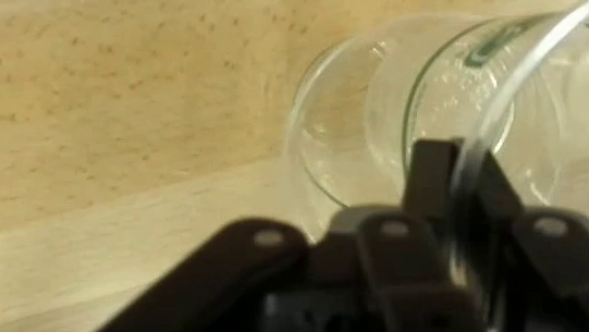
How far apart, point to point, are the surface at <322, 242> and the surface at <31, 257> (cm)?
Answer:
around 25.3 cm
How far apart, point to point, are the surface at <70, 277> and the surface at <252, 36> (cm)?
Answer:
around 13.0 cm
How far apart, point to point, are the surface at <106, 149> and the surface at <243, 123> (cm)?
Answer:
around 5.8 cm
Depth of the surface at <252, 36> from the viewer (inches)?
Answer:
around 13.1 in
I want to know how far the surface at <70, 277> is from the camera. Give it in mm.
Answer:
around 349 mm
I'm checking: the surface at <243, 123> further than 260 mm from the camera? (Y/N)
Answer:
Y
